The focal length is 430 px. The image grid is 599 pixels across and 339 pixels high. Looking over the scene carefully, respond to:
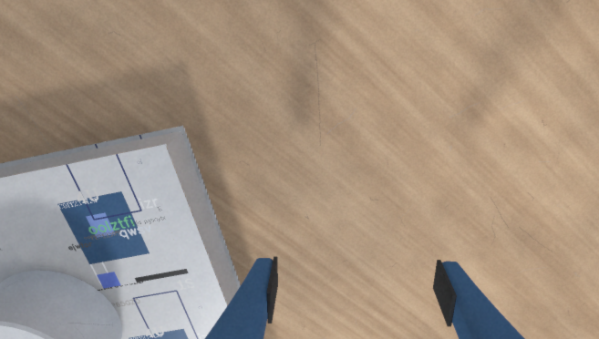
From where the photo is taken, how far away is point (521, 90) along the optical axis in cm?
17.8

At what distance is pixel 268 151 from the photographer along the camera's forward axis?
0.194 m

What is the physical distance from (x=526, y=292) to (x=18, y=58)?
0.264 m

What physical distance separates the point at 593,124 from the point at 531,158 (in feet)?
0.096

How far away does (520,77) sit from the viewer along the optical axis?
176mm

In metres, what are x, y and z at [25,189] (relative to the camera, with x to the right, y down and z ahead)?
(-0.111, 0.008, 0.178)

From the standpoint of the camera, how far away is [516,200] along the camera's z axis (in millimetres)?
198

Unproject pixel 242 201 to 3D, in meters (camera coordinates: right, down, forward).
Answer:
(-0.027, 0.016, 0.205)

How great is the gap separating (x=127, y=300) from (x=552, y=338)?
228 millimetres

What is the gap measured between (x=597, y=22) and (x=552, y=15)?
0.061 feet

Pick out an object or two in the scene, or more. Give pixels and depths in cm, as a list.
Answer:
- book (102, 241): 18.7 cm

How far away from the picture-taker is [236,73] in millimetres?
181

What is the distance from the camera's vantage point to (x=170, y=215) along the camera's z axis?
0.592 ft

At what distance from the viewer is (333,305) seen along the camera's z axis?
22.7 cm

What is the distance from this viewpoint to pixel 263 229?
210mm
